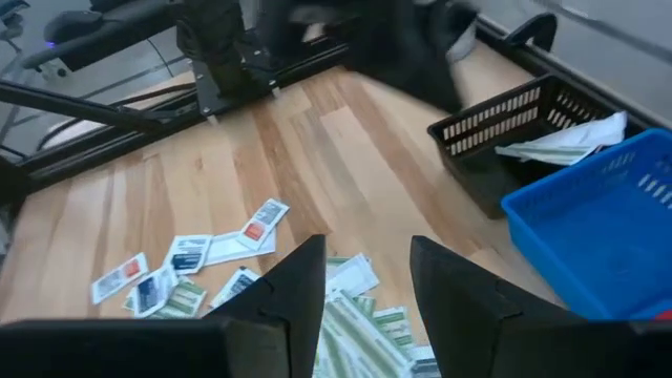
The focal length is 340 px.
What up/down adjustment of the end effector, in its own frame, centers it on the green-striped packet at pixel (383,361)?
=> 16.8 centimetres down.
I need the offset from my fingertips to the black bin at pixel (544,106) along my own left/right, up/down and forward/back axes.
=> 21.7 centimetres right; 1.0 centimetres up; 28.4 centimetres forward.
What's the remaining forward stroke to the blue bin at pixel (591,214)?
=> 18.1 centimetres.
